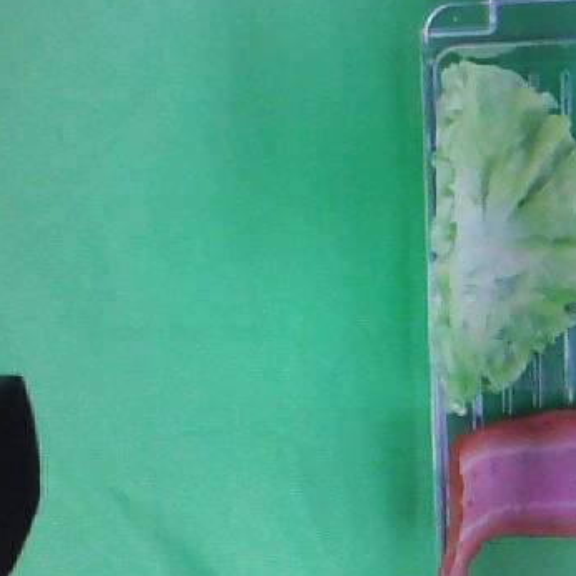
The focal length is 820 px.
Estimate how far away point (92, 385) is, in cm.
30.2
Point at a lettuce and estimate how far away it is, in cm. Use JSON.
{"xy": [523, 232], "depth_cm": 28.7}
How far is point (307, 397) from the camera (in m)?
0.30
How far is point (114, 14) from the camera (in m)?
0.28
